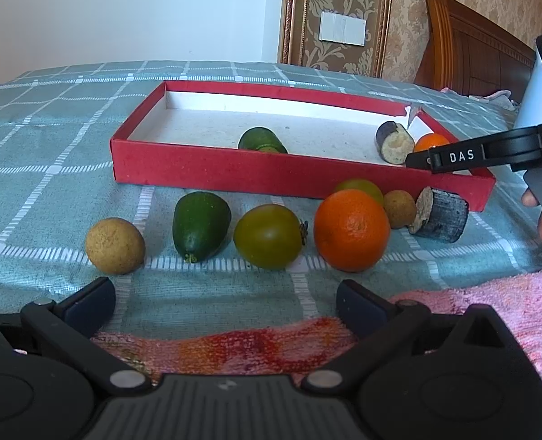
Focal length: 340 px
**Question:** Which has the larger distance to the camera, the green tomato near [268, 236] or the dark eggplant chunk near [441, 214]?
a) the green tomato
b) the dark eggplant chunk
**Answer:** b

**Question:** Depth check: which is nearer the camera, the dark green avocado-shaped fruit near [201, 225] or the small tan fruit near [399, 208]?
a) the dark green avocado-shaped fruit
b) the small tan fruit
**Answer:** a

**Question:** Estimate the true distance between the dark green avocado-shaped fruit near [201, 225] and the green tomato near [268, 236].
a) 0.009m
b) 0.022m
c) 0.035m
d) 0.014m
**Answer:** c

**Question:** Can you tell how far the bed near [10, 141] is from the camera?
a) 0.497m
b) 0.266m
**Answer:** b

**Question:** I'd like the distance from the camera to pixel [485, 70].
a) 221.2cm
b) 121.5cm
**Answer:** b

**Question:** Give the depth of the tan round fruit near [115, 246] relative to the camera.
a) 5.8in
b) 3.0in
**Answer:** a

